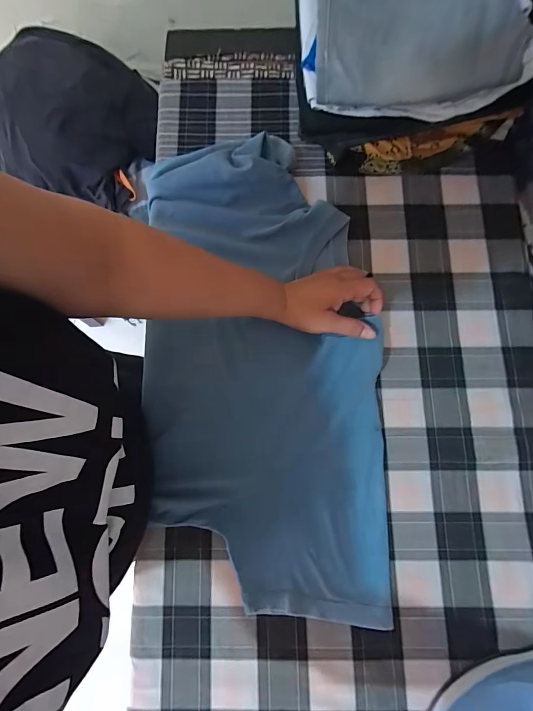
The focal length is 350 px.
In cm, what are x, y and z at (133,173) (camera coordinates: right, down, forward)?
(-25.8, -35.5, 68.7)

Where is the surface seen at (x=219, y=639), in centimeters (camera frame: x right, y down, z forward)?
(-5.2, 31.9, 39.6)

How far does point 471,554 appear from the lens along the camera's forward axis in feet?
1.342

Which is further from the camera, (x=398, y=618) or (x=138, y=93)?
(x=138, y=93)

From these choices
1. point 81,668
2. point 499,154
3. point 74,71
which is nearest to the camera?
point 81,668

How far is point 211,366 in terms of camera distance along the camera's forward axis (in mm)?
438

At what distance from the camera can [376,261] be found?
477 millimetres

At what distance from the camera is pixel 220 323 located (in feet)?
1.410

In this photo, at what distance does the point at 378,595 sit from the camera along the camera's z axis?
397 millimetres

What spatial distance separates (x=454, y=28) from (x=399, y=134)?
11.9 cm

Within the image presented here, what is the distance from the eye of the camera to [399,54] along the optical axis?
1.287 feet

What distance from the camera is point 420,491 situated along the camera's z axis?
0.422m

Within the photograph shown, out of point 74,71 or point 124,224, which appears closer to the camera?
point 124,224

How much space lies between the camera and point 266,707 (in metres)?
0.384

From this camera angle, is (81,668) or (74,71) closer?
(81,668)

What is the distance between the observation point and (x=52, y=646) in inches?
8.71

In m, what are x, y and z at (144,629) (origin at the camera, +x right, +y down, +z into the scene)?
(-0.138, 0.308, 0.397)

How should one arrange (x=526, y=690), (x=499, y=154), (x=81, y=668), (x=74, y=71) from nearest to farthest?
(x=81, y=668), (x=526, y=690), (x=499, y=154), (x=74, y=71)

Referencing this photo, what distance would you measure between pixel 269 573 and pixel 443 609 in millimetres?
201

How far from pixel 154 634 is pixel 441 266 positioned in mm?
569

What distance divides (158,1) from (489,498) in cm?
111.3

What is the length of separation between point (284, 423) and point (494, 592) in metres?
0.303

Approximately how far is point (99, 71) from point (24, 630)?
843 millimetres
